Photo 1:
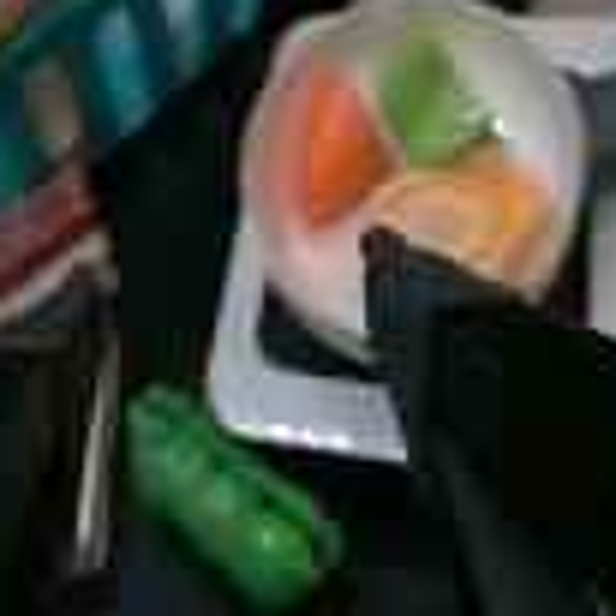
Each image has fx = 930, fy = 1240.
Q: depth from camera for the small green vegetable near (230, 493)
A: about 12.3 inches
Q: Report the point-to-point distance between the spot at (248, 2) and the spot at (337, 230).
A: about 4.8 inches
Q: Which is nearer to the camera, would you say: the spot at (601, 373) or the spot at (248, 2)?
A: the spot at (601, 373)
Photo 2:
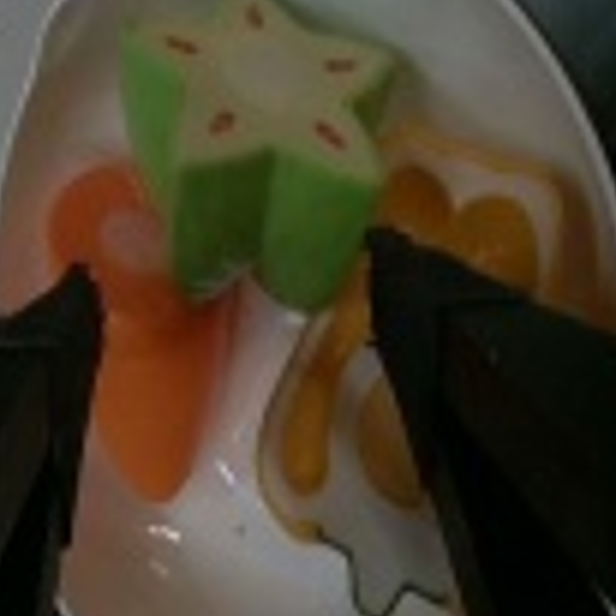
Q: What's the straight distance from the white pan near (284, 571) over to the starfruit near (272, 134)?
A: about 2.8 inches
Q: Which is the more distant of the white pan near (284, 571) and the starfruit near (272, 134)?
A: the white pan
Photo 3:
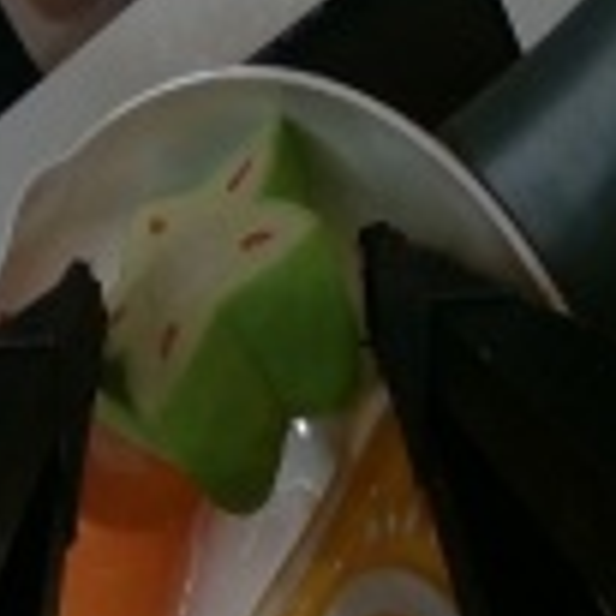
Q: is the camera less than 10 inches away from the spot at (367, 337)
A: yes
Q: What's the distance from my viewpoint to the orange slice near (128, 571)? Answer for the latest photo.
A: about 6.3 inches
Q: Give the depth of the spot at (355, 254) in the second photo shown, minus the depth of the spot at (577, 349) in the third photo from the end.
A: 1.8 inches
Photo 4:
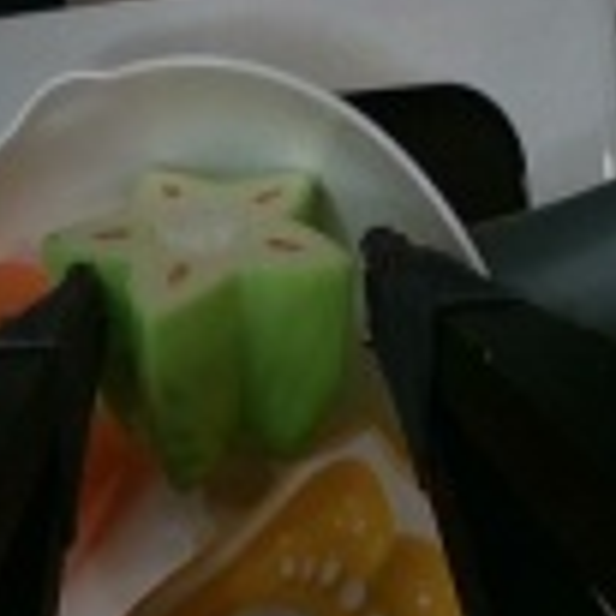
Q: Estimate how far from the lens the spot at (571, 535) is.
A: about 3.6 inches
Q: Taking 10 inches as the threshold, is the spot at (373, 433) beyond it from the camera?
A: no
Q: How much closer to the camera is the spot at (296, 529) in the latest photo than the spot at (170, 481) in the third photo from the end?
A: 1.5 inches
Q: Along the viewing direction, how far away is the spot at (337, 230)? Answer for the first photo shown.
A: about 13.5 inches
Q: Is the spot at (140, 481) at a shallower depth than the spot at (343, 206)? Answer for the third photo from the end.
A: no
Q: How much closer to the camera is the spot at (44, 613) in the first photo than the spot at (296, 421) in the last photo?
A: 1.1 inches
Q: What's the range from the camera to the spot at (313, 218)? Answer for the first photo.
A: about 13.4 inches
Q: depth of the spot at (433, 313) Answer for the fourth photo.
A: about 4.8 inches
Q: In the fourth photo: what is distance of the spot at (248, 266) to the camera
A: about 5.4 inches
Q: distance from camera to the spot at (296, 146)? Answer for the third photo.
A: about 5.7 inches
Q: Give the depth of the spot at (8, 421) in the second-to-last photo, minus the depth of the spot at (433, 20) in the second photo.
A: -1.9 inches
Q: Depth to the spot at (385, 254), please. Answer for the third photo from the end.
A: about 5.6 inches
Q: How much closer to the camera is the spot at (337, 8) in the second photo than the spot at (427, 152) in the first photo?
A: 6.8 inches
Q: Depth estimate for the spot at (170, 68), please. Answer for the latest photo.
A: about 6.1 inches
